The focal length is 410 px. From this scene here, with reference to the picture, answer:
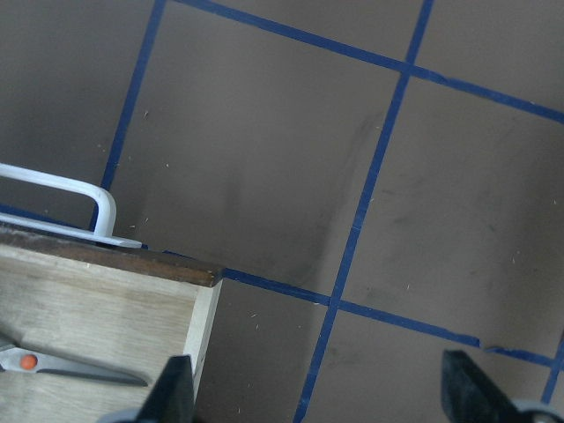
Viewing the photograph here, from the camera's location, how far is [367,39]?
15.24 inches

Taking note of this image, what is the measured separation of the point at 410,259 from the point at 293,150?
0.157 m

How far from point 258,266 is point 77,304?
0.166 metres

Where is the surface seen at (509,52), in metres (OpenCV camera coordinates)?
(0.218, -0.154, 0.391)

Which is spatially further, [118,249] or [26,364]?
[26,364]

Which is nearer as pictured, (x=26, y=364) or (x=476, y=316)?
(x=26, y=364)

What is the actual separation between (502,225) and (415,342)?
0.145 meters

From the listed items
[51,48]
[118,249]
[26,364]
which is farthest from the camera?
[51,48]

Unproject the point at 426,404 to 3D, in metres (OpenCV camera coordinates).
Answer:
(0.145, 0.194, 0.413)

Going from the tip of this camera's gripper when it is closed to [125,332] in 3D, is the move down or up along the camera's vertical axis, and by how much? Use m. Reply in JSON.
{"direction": "down", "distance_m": 0.026}

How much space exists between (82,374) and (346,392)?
0.820 ft

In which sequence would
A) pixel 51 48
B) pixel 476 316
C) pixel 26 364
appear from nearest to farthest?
pixel 26 364 < pixel 51 48 < pixel 476 316

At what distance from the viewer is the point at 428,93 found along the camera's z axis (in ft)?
1.287

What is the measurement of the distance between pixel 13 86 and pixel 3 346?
24.2 cm

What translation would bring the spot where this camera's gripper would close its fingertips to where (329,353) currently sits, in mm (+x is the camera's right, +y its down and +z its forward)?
(34, 82, 247)

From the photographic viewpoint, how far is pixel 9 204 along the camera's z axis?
389 mm

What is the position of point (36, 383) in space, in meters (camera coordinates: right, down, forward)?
(-0.170, 0.118, 0.280)

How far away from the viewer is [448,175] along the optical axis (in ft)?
1.307

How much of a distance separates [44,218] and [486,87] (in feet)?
1.454

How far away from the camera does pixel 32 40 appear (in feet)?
1.244

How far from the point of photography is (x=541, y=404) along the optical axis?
1.367 ft

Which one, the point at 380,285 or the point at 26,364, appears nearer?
the point at 26,364

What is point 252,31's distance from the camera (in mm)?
384

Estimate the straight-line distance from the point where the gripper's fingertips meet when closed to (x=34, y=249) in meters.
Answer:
0.162

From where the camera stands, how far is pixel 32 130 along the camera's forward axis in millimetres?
385

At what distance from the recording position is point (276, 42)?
1.263 ft

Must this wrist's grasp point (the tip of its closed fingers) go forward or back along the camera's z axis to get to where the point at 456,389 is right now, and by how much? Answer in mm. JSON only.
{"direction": "back", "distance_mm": 28}
